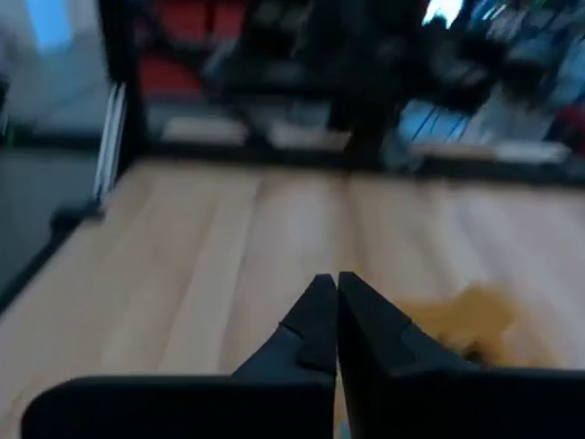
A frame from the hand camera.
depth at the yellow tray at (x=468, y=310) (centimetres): 33.1
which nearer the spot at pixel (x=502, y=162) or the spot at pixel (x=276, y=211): spot at pixel (x=276, y=211)
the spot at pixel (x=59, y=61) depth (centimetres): 333.1
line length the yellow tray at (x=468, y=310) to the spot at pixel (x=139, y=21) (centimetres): 53.2
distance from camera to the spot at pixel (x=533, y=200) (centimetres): 59.2
